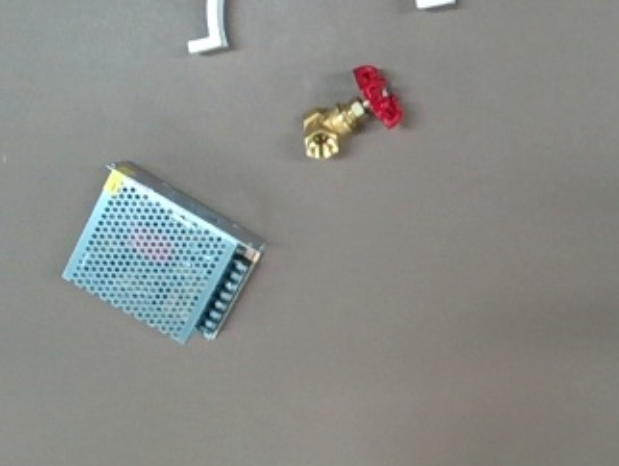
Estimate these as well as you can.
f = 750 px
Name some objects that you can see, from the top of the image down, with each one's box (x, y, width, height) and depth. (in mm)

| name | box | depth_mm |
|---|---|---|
| brass valve | [304, 65, 100, 95] | 552 |
| metal power supply | [63, 162, 202, 181] | 579 |

